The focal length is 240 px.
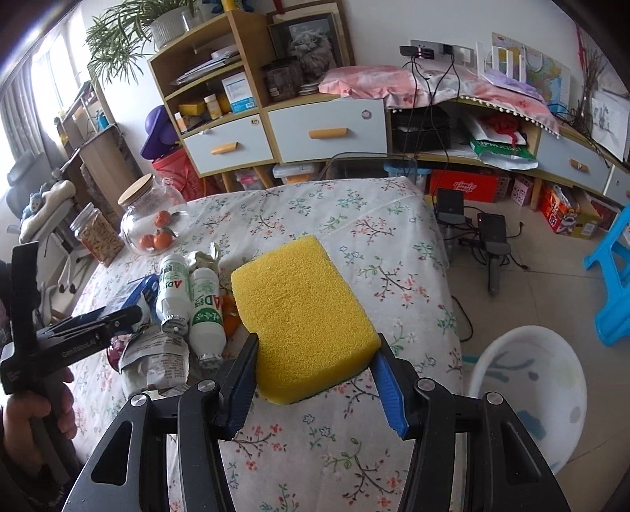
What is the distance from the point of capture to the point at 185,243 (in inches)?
14.86

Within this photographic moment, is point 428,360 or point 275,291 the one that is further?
point 428,360

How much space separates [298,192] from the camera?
40.0 centimetres

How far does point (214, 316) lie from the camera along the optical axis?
223 mm

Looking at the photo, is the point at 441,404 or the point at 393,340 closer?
the point at 441,404

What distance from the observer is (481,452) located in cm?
4.4

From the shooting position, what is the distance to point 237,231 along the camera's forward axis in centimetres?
37.0

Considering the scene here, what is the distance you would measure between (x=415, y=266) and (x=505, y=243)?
1.519 ft

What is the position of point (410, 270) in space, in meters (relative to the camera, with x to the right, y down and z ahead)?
(0.107, -0.008, 0.260)

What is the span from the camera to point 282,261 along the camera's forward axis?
0.473 feet

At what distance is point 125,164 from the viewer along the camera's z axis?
3.718 ft

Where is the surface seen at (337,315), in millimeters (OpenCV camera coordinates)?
(10, 18, 112)

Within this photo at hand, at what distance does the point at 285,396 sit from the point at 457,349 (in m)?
0.184

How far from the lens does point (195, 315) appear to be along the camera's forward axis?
21.6 cm

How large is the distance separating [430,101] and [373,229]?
53.6 centimetres

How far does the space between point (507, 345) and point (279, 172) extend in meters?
0.864

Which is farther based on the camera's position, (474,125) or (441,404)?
(474,125)

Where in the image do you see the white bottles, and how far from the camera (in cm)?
(207, 311), 22.1 cm
